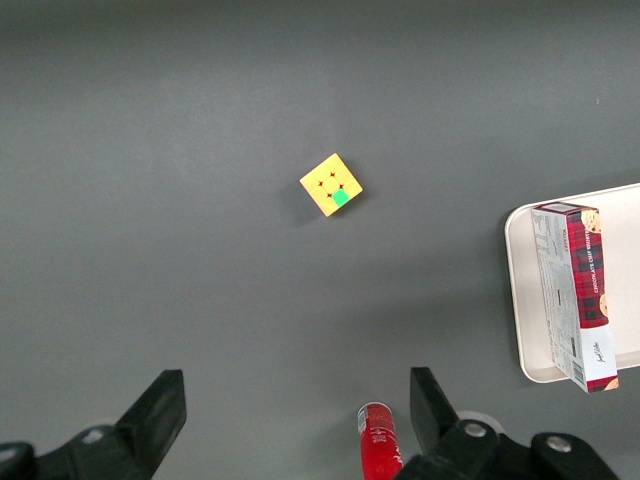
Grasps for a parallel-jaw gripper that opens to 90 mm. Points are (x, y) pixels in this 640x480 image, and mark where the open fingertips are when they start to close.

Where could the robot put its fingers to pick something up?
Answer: [[307, 202], [354, 167]]

